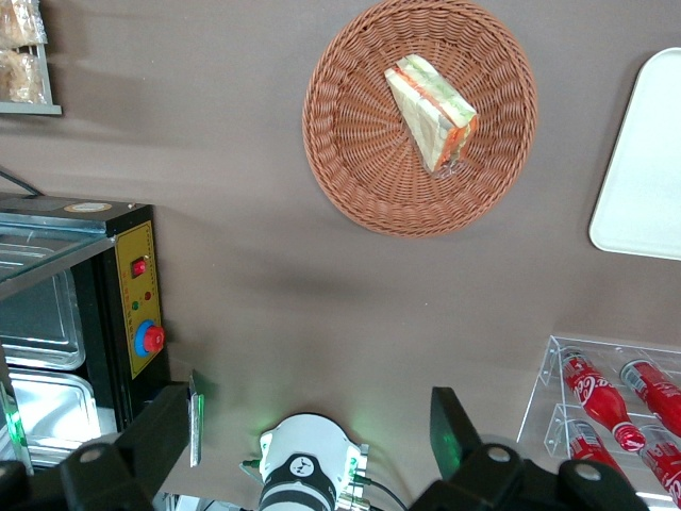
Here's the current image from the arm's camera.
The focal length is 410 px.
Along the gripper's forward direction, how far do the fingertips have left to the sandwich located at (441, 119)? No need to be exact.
~33 cm
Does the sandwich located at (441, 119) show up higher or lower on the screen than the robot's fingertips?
higher
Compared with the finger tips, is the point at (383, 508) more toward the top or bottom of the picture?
bottom
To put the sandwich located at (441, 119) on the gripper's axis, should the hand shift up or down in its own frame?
up
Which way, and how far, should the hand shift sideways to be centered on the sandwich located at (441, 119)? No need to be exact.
right: 12 cm
